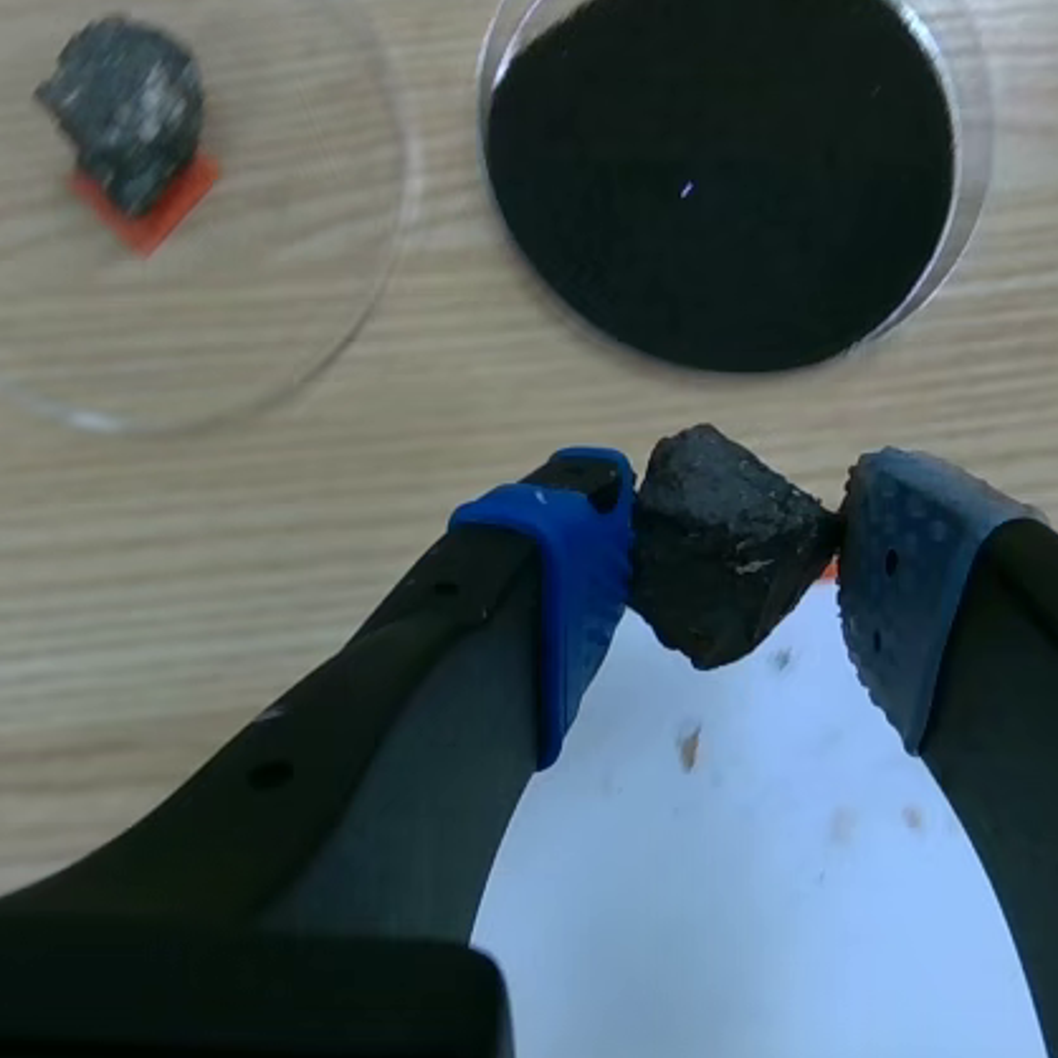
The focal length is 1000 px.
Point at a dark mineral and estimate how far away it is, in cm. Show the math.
Position in the image: (120, 94)
Endpoints: (77, 157), (186, 48)
Span in the image = sqrt((186 - 77)**2 + (157 - 48)**2) = 154 px
Real span ~ 2.6 cm
Distance = focal length * real span / span in the image = 1000 * 2.6 / 154 = 16.9 cm
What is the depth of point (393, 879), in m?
0.08
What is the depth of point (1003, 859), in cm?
11.1
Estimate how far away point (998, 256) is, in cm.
18.8
